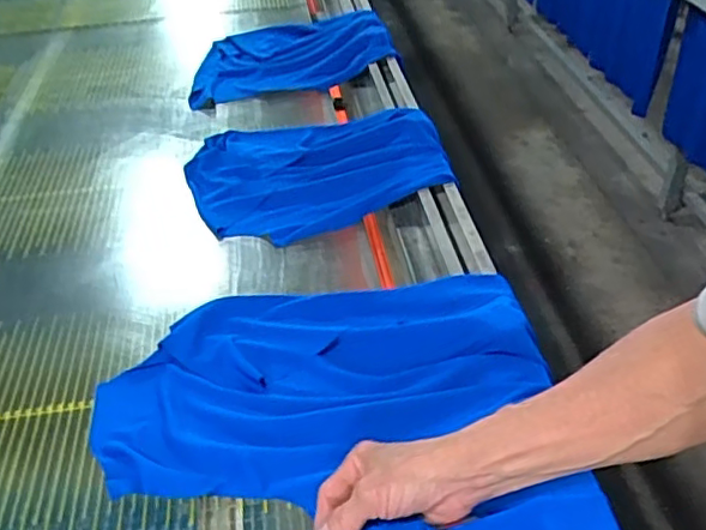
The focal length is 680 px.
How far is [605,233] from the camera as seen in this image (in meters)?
2.095

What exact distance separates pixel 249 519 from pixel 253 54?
92.3 cm

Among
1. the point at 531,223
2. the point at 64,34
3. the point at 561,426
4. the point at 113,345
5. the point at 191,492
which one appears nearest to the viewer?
the point at 561,426

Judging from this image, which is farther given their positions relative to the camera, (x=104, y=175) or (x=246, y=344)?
(x=104, y=175)

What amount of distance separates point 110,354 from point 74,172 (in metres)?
0.370

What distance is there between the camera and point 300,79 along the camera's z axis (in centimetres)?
118.3

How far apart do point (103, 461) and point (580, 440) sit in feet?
1.306

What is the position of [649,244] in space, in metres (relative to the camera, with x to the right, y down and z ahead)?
(0.852, -0.060, 1.972)

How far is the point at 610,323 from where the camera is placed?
175.9 centimetres

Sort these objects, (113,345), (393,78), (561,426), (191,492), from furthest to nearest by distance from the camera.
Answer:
(393,78) > (113,345) > (191,492) > (561,426)

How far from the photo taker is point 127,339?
28.24 inches

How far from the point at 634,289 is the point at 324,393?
144.4 centimetres

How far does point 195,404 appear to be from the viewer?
627 mm

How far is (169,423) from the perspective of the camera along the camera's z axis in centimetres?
61.4

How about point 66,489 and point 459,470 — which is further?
point 66,489

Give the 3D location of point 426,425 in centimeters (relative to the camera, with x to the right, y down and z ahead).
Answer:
(6.5, 14.3, 60.3)

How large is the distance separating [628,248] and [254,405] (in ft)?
5.521

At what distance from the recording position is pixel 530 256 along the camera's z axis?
1964 millimetres

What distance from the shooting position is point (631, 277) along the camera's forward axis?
6.315ft

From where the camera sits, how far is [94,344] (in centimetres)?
72.1

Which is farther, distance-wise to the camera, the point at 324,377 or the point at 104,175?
the point at 104,175

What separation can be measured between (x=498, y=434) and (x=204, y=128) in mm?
766

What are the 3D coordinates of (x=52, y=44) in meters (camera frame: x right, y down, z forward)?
(-0.587, -0.429, 1.328)
